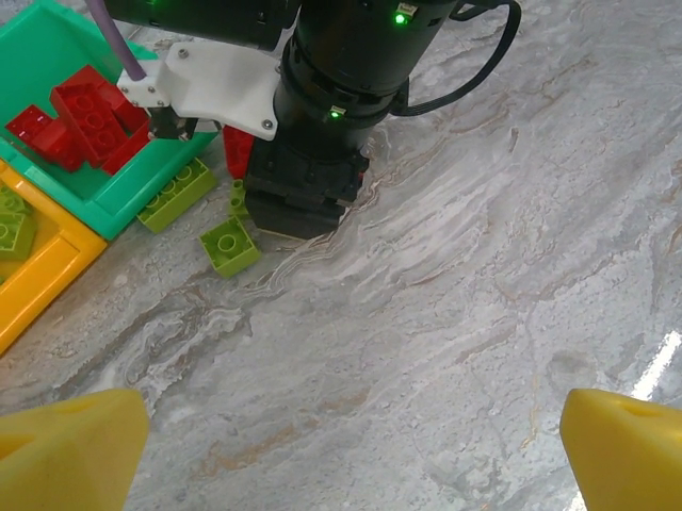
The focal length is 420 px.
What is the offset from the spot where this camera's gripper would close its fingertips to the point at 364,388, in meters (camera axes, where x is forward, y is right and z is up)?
(0.177, 0.011, -0.050)

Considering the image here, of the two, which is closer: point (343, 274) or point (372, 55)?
point (372, 55)

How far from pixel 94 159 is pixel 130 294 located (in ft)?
0.374

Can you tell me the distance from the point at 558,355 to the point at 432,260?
0.333 feet

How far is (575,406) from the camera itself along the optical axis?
8.8 centimetres

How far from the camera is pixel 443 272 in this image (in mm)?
294

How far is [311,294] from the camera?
298 millimetres

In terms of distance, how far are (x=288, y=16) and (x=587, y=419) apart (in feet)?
0.540

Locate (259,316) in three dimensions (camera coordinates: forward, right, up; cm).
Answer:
(29.6, -6.1, -4.3)

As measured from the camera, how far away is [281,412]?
0.885ft

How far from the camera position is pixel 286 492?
252 millimetres

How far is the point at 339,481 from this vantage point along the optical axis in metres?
0.251

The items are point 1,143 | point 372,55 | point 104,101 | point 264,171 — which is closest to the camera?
point 372,55

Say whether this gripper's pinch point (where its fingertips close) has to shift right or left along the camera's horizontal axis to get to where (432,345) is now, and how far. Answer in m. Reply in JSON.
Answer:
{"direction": "right", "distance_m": 0.055}

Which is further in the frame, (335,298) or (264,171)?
(335,298)

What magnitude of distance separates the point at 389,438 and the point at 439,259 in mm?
124

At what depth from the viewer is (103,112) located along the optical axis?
1.127 ft

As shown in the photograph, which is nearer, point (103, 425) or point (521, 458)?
point (103, 425)

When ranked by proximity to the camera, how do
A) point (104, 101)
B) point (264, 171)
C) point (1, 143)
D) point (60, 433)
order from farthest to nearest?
point (104, 101) → point (1, 143) → point (264, 171) → point (60, 433)

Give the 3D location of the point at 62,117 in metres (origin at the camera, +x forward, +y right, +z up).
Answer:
(0.332, -0.228, 0.112)

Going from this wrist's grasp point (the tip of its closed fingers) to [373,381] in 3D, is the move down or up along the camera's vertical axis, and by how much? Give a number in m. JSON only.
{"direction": "down", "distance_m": 0.046}

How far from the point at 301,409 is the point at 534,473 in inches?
5.68

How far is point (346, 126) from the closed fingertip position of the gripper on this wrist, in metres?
0.151

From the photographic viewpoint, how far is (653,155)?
0.310m

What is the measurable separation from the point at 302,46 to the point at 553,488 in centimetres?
27.0

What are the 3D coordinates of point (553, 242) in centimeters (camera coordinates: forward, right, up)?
(29.3, 14.6, 1.0)

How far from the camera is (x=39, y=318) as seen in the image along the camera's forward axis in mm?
315
